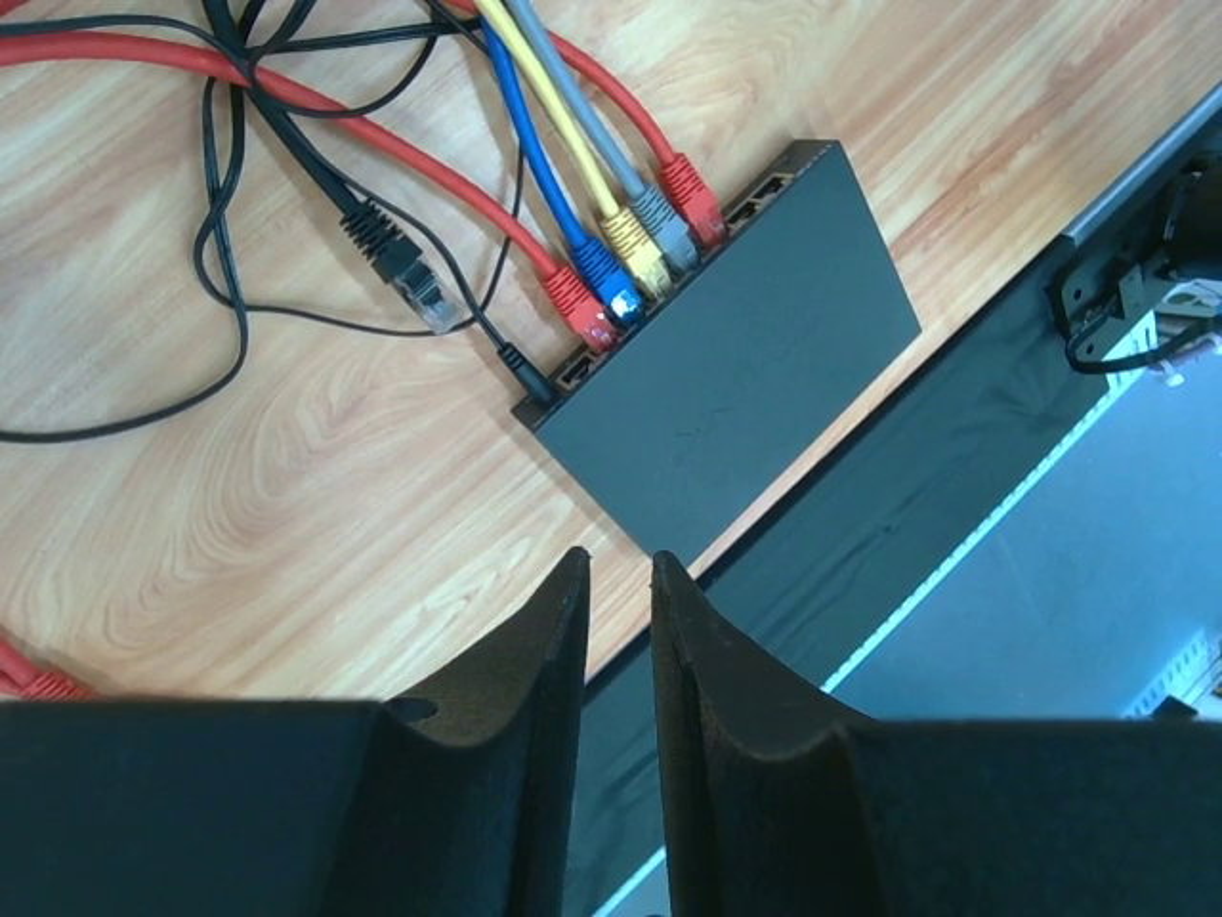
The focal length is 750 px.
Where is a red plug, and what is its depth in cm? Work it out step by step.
Pixel: (694, 199)
Edges: (667, 164), (723, 239)
Span in the image = √((723 − 667)² + (239 − 164)²) = 94 px
Real span ≈ 3.4 cm
Distance = focal length × real span ÷ span in the image = 750 × 3.4 ÷ 94 = 27.1 cm
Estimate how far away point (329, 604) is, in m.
0.28
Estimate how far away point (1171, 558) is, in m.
0.57
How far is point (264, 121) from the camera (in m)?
0.21
